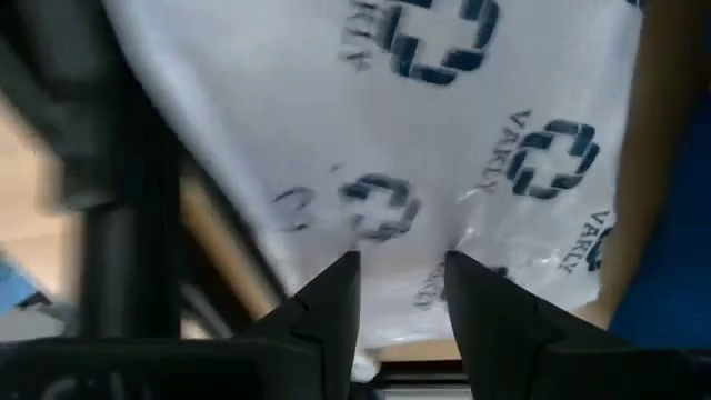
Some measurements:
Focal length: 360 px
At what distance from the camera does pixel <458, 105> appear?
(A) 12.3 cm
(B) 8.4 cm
B

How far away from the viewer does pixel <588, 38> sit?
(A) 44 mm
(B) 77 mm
B

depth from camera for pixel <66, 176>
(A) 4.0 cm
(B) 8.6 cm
B

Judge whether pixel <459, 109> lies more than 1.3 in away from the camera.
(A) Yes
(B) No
A

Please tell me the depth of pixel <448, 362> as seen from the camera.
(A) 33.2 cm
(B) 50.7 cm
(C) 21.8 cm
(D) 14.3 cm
C

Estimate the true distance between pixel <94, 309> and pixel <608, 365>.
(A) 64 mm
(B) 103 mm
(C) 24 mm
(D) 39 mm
B

